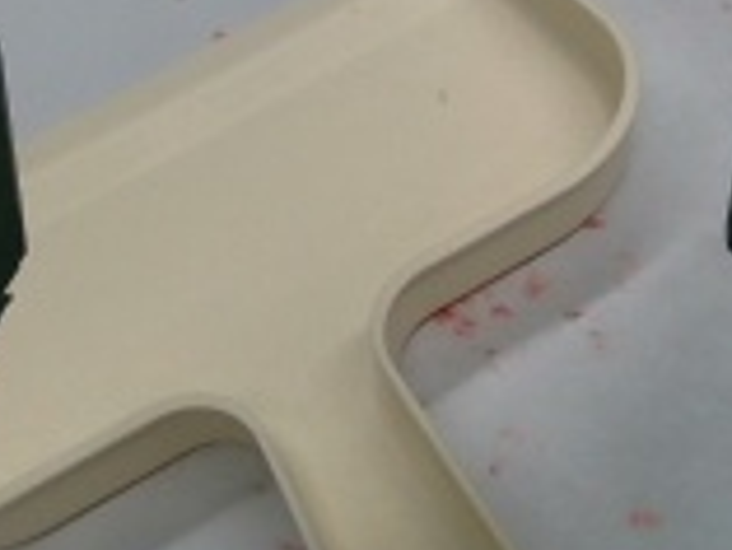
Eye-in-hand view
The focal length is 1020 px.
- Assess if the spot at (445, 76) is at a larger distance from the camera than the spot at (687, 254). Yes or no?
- Yes
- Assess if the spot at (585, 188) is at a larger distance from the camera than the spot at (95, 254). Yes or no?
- No
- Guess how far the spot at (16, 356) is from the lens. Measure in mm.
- 209 millimetres
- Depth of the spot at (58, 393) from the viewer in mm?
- 201 millimetres
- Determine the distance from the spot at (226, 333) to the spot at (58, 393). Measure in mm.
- 36 millimetres
